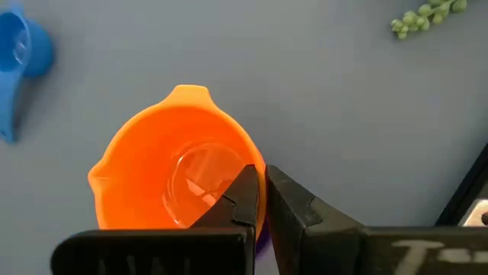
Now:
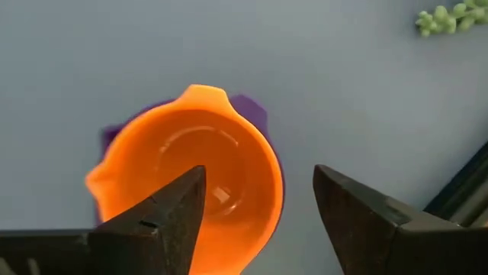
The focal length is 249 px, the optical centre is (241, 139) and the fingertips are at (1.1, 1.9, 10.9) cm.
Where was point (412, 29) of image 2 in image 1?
[390, 34]
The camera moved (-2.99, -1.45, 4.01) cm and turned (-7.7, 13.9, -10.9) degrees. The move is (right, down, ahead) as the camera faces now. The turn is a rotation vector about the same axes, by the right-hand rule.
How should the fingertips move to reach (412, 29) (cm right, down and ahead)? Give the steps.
In image 1: (390, 34)
Lens distortion: small
With the camera's turn undone = (390, 34) rotated by (7.7, -13.9, 10.9) degrees = (342, 31)
Disparity in x = 342 − 412 = -70 px
Pixels from centre = 342 − 241 = 101 px
Depth = (focal length × move right − pixels from centre × move ahead) ÷ disparity = (249 × (-2.99) − 101 × 4.01) ÷ (-70) = (-744.51 − 405.01) ÷ (-70) = -1149.52 ÷ (-70) = 16.4 cm
Right of the camera = (x − centre x) × depth ÷ focal length = (412 − 241) × 16.4 ÷ 249 = 11.3 cm
Down from the camera = (y − centre y) × depth ÷ focal length = (29 − 139) × 16.4 ÷ 249 = -7.2 cm
Offset = (right, down, depth) − fingertips = (11.3, -7.2, 16.4) − (1.1, 1.9, 10.9) = (10.2, -9.1, 5.5) cm
Between the fingers? no
